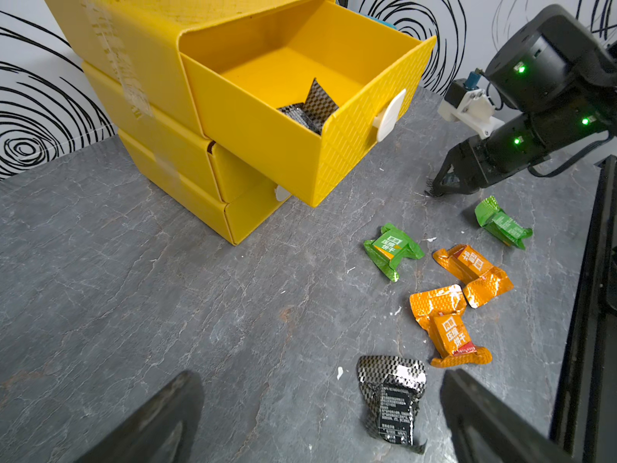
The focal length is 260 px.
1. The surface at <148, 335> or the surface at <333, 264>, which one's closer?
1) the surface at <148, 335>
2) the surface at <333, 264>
1
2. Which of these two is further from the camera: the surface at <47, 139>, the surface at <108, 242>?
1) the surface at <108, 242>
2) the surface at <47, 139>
2
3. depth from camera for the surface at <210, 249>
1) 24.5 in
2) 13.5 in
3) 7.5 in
2
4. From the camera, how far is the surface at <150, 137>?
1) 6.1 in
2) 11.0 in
2
